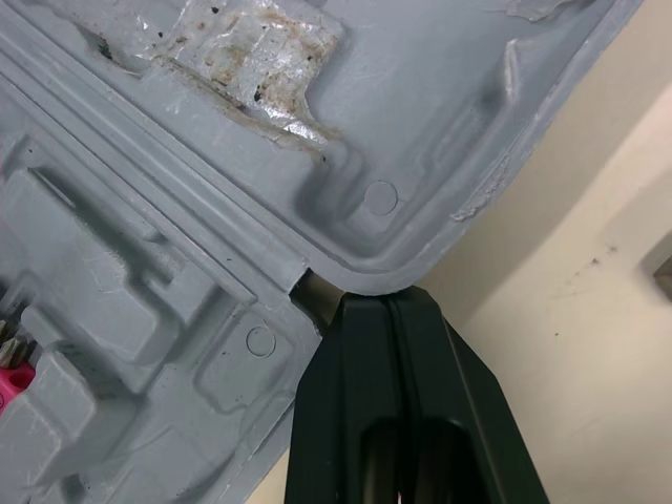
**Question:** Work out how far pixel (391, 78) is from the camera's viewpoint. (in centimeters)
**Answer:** Approximately 9.7 centimeters.

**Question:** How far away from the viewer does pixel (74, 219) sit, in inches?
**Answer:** Approximately 4.1 inches.

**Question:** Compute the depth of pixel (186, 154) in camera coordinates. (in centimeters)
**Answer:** Approximately 9.9 centimeters.

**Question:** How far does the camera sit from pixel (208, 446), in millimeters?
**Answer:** Approximately 100 millimeters.

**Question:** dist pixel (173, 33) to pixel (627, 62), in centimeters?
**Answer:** Approximately 11.4 centimeters.

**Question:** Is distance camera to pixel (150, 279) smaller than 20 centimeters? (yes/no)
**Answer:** Yes.

